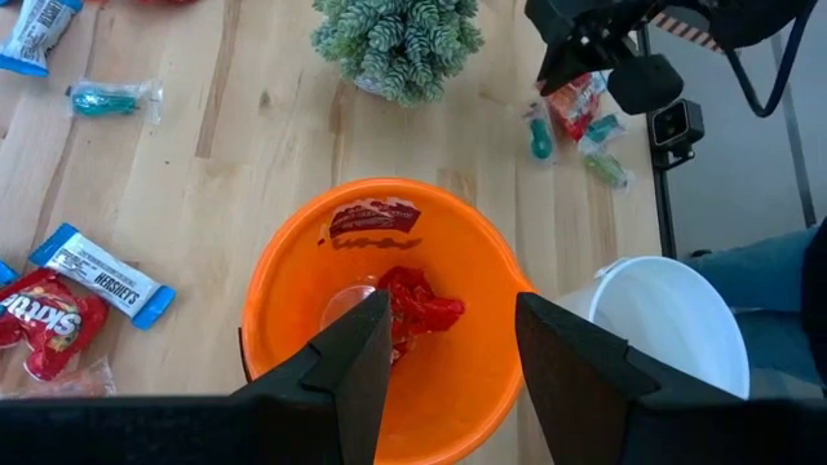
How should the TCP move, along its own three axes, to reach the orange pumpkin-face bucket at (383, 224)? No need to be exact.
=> 3 cm to the left, 4 cm down and 18 cm forward
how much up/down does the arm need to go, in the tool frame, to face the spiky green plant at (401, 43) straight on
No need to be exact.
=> 9 cm up
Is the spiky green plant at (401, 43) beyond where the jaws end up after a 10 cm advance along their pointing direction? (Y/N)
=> Y
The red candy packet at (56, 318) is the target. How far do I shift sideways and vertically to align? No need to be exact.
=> 25 cm to the left and 9 cm down
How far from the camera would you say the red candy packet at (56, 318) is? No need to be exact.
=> 28 cm
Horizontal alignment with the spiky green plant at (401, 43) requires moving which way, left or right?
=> left
